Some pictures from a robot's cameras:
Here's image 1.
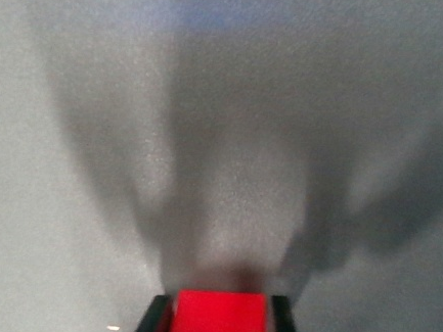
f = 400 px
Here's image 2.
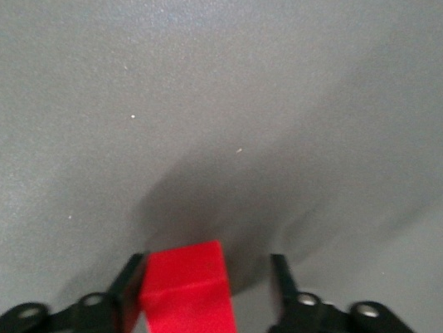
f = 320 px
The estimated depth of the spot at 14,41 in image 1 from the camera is 11.5 centimeters.
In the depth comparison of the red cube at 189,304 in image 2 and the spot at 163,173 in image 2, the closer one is the red cube at 189,304 in image 2.
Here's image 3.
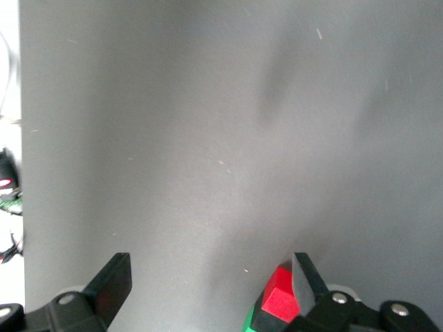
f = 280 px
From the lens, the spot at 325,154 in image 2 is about 15.6 centimeters away.
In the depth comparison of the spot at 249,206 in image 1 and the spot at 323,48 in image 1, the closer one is the spot at 323,48 in image 1.
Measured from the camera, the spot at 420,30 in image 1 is 10.6 centimeters away.
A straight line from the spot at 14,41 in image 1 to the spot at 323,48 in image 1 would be 8.7 centimeters long.
